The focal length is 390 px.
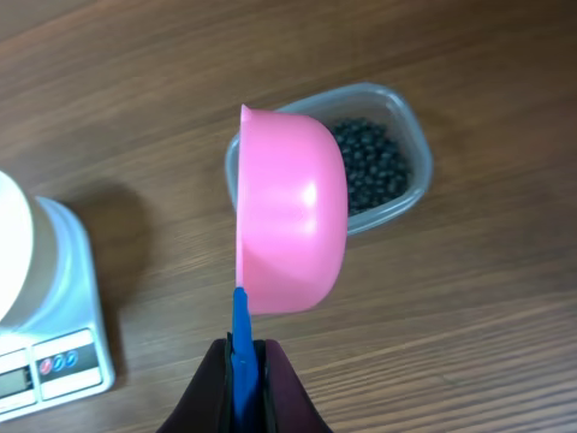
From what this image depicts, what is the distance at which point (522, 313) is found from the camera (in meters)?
0.35

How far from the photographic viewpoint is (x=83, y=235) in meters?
0.39

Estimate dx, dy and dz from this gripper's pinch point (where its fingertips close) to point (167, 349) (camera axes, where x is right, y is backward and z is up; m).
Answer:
(-0.108, -0.277, -0.096)

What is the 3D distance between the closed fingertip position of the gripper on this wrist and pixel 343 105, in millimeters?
291

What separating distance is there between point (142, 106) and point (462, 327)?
40.2 cm

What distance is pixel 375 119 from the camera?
1.177 ft

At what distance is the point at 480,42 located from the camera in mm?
418

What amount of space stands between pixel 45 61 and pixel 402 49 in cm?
44.0

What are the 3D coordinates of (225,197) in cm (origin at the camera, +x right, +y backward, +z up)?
(-6.7, -40.4, 1.9)

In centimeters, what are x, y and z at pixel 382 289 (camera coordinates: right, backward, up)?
(8.5, -36.8, -6.7)

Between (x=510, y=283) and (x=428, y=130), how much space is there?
0.521 feet

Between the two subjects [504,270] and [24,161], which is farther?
[24,161]

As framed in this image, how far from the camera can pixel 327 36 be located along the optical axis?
0.44 meters

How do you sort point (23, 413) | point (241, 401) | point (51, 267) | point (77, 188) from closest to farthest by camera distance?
1. point (241, 401)
2. point (51, 267)
3. point (23, 413)
4. point (77, 188)

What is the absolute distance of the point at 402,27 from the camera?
1.418 feet

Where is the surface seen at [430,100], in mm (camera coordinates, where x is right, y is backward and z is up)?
(142, -408, 117)

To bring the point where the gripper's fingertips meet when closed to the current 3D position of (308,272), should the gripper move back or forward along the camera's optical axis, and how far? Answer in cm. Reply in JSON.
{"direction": "forward", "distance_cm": 2.3}

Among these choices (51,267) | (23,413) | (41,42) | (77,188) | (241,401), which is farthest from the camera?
(41,42)

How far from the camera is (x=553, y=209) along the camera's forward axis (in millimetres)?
371

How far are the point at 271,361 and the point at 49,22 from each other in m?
0.59

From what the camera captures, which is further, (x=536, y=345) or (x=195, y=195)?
(x=195, y=195)

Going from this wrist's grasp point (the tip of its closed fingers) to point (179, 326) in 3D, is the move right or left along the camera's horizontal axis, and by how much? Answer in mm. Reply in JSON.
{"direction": "left", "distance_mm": 98}

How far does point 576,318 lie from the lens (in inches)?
13.70

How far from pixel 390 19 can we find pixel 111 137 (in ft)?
1.11

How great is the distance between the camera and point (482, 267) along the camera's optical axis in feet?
1.20

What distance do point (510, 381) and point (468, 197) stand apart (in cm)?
16.0
